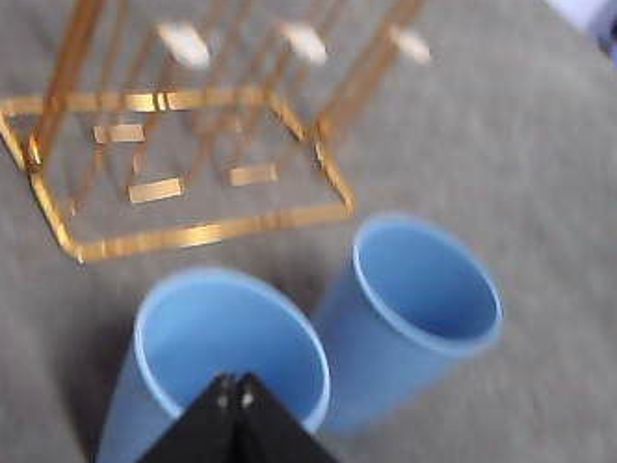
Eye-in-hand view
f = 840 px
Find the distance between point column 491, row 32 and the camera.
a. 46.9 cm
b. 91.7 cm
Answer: b
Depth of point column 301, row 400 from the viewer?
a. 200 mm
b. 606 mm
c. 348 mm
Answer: c
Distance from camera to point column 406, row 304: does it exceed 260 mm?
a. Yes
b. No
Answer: a
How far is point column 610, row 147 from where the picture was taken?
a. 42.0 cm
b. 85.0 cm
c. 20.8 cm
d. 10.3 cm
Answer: b
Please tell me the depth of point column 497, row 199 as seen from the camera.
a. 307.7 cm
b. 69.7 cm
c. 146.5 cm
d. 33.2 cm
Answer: b
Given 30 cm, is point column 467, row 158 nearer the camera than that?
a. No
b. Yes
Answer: a
